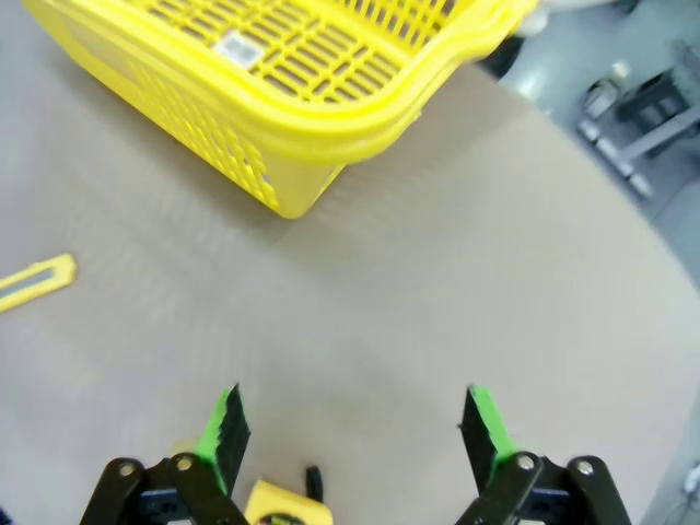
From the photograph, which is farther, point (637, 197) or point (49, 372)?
point (637, 197)

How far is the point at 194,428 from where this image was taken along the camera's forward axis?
0.804 feet

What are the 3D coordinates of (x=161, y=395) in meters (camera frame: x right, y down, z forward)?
(-0.130, 0.085, 0.245)

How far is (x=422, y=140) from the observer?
0.310m

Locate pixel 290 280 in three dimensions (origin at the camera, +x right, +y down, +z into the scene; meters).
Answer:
(-0.042, 0.005, 0.274)

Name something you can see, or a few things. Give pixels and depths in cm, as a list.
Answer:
- tape measure (287, 505): 22.6 cm
- basket (329, 132): 8.8 cm

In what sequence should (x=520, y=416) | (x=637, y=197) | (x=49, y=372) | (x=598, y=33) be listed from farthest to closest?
(x=598, y=33)
(x=637, y=197)
(x=520, y=416)
(x=49, y=372)

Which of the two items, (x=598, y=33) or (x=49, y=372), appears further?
(x=598, y=33)

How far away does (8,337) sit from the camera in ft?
0.747

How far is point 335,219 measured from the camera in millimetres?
287

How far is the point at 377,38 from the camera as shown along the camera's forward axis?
1.027 feet

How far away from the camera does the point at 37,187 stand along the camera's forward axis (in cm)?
25.2

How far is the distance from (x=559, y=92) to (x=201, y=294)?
187.9cm

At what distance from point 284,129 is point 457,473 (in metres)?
0.276

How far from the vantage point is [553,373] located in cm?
29.5

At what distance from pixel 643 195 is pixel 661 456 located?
1657 mm

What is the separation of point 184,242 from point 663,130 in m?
1.802

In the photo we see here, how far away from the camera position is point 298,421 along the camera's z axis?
25.8 cm
